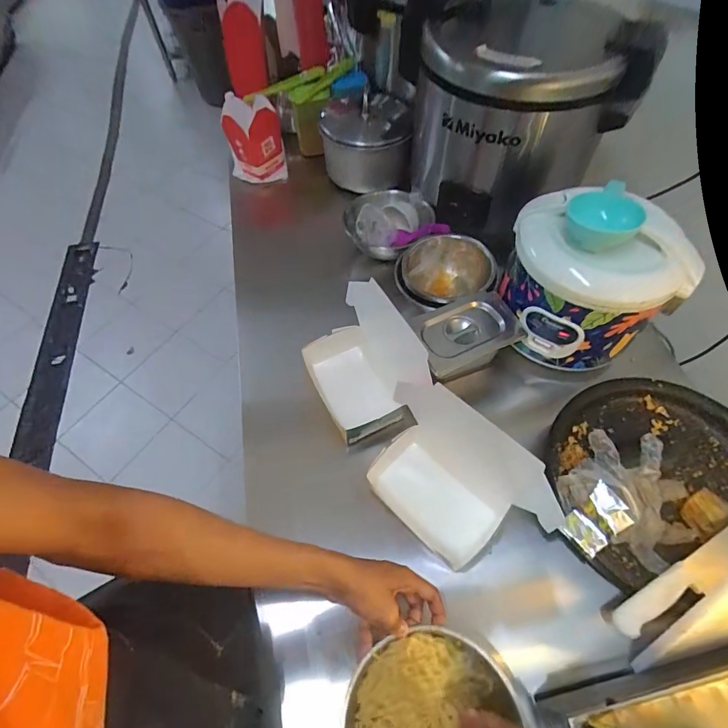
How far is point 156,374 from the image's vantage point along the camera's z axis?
1.721 metres

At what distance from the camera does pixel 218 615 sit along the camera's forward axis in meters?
0.461

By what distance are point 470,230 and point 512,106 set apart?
0.244m

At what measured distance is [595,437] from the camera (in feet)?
1.891

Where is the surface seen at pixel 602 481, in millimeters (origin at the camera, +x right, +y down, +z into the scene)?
(317, 157, 553)

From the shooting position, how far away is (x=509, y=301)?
0.735 metres

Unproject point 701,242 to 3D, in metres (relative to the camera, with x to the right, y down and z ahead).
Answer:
(0.735, -0.263, 0.904)

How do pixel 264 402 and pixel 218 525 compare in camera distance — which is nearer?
pixel 218 525

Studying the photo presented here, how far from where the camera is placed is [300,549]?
1.463ft

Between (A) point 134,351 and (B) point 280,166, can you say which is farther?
(A) point 134,351

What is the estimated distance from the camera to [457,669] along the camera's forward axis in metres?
0.487

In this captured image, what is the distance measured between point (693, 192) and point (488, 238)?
1.374 ft

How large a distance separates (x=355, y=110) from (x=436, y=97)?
1.167 feet

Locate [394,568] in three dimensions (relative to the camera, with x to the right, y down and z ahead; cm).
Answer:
(3.6, 24.3, 49.4)

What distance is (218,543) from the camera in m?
0.399

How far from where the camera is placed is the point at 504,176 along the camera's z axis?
2.675ft

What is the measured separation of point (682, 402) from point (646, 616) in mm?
346

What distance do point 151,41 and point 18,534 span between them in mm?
2712

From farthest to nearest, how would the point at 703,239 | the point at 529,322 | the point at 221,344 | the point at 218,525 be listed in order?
the point at 221,344
the point at 703,239
the point at 529,322
the point at 218,525

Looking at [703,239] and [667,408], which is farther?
[703,239]

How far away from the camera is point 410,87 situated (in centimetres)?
101.6

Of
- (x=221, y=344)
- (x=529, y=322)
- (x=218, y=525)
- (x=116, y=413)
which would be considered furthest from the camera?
(x=221, y=344)

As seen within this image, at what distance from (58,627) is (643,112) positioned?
1.045m
